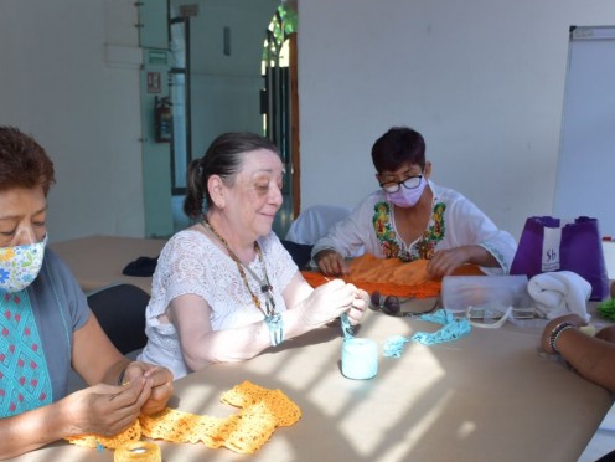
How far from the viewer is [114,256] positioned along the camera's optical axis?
3.67 meters

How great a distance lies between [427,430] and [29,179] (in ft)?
3.21

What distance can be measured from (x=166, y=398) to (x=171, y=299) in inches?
21.5

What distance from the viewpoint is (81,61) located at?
7037 mm

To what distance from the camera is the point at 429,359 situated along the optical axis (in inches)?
81.7

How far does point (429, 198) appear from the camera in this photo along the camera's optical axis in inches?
142

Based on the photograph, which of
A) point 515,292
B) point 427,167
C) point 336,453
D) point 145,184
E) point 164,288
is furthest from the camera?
point 145,184

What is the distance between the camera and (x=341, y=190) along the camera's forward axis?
5.47 metres

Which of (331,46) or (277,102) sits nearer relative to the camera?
(331,46)

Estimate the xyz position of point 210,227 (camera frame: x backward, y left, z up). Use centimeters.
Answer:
(-237, 29, 1)

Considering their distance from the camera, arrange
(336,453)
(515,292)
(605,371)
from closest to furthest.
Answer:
1. (336,453)
2. (605,371)
3. (515,292)

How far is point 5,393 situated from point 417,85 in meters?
3.92

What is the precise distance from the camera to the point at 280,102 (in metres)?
8.31

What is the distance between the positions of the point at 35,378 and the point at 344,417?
0.71 m

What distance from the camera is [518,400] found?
177cm

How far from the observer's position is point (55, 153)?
6.83m

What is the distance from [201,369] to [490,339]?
86 centimetres

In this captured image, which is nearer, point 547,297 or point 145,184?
point 547,297

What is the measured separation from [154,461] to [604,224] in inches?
153

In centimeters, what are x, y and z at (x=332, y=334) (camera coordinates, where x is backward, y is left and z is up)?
(-233, -8, -31)

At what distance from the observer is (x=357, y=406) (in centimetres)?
172

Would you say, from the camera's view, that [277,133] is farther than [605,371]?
Yes

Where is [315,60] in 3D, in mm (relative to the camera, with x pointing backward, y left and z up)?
(-5492, -57, 1181)
